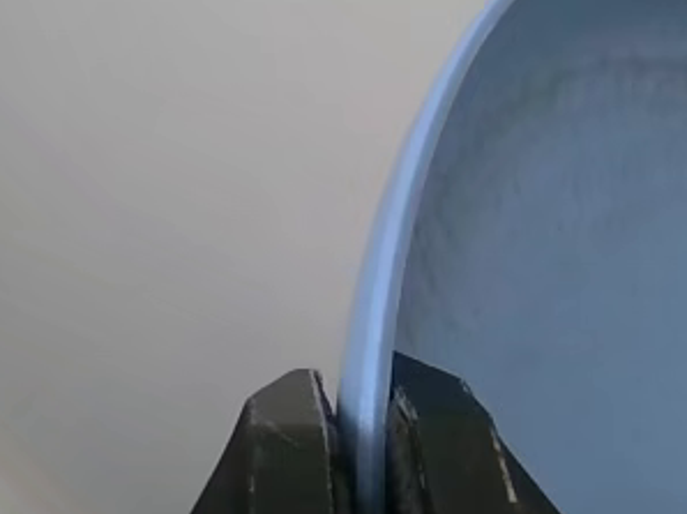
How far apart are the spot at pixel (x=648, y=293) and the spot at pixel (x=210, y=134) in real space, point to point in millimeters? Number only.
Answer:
698
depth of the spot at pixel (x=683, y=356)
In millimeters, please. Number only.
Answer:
158
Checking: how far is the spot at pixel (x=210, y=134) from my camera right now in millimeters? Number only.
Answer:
823
